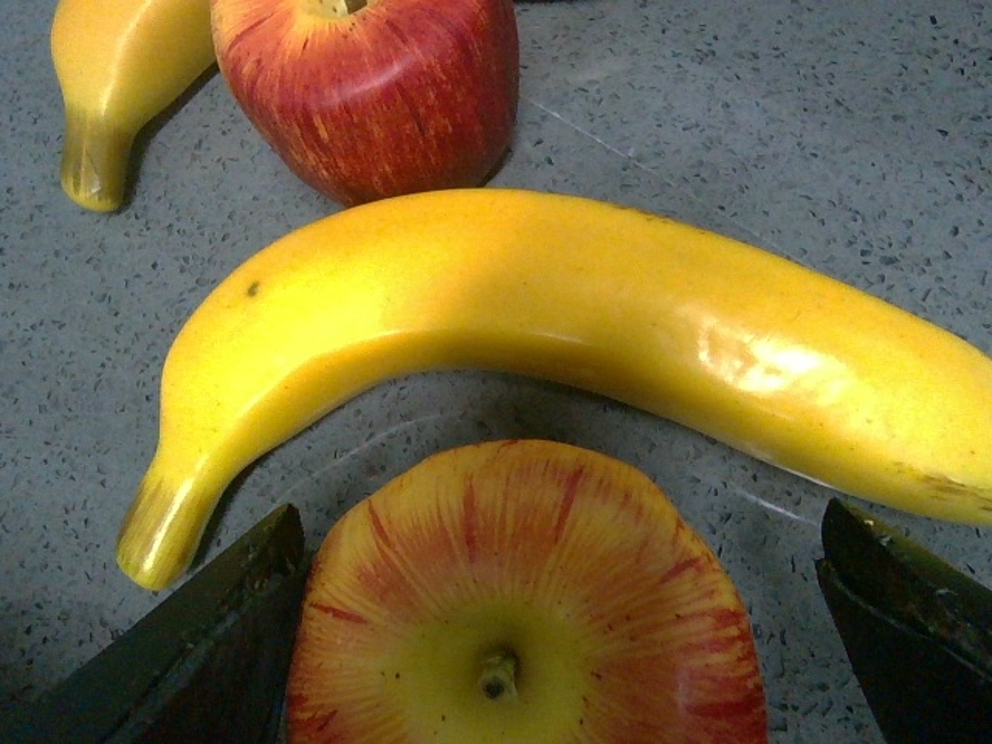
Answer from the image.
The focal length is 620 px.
**Question:** to reach the long yellow banana @ (679, 321) the gripper should move how much each direction in its frame
Answer in cm. A rough figure will do. Number only. Positive means right and down and forward.
**Answer:** [3, -2, 3]

**Question:** Report the depth value at the apple @ (518, 592). Answer in cm. A rough figure will do. Number only.
**Answer:** 8

